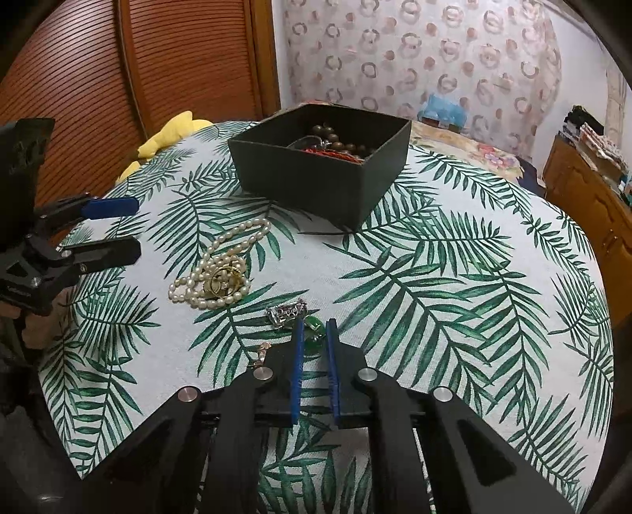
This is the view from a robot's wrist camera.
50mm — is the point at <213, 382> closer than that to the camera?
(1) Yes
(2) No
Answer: 2
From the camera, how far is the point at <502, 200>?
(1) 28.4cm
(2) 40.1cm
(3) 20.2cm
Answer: 3
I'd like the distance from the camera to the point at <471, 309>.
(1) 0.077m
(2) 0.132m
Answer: 2
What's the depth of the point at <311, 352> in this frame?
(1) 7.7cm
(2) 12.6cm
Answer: 2
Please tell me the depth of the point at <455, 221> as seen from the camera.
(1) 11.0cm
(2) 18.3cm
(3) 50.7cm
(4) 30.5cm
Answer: 2
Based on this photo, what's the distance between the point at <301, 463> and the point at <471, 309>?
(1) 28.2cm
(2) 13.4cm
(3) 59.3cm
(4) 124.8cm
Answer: 2
